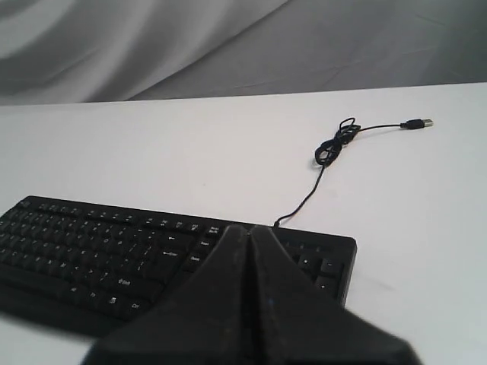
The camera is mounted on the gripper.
The remaining forward travel before the fingers are even with the keyboard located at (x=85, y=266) is 21.3cm.
With the gripper as reference, the keyboard sits to the left.
